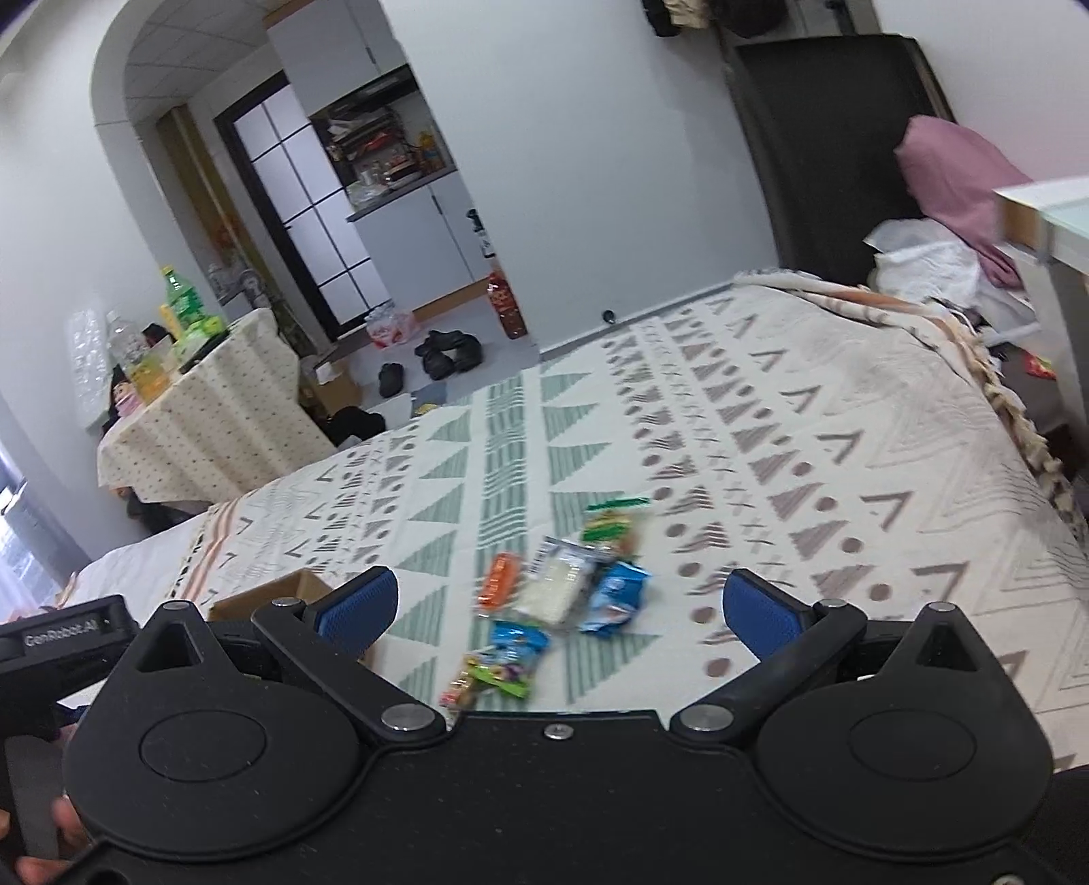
1. From what you can see on screen, is the pink pillow located at <951, 167> up or down from the blue packet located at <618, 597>?
Up.
2. Left or right: which way does the blue packet travel to reach the pink pillow located at <951, 167> in this shot?
Right.
